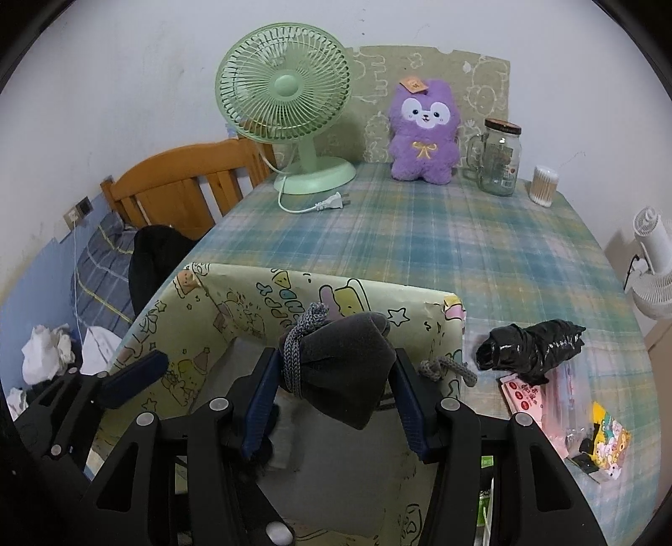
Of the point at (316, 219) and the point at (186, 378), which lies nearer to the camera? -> The point at (186, 378).
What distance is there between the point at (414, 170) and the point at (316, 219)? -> Around 8.4 inches.
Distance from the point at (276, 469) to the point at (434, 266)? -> Around 10.3 inches.
